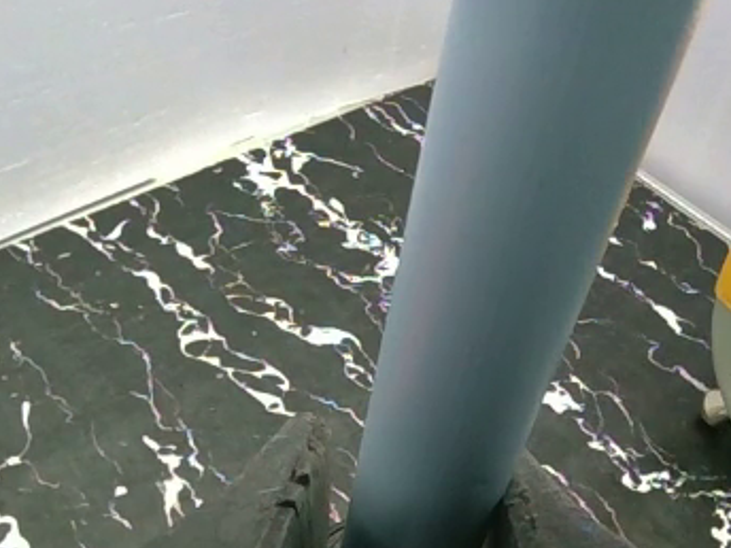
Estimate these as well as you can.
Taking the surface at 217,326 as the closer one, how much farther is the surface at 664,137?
The surface at 664,137 sits 7.8 inches further back.
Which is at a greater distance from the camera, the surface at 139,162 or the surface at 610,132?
The surface at 139,162, it's more distant.
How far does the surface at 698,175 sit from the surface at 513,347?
Roughly 27.5 inches in a straight line.
